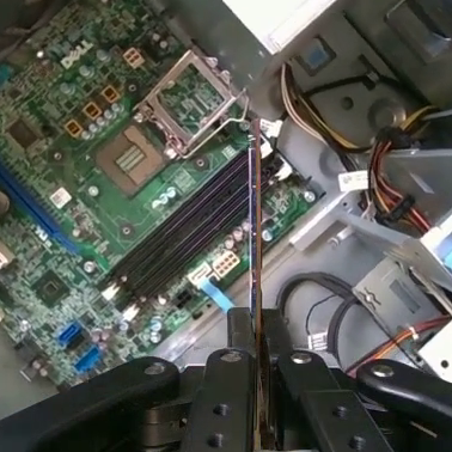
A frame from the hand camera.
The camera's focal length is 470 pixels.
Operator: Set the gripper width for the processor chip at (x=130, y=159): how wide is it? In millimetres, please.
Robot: Roughly 42 mm.
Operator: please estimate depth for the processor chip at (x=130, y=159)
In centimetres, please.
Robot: Roughly 35.1 cm.
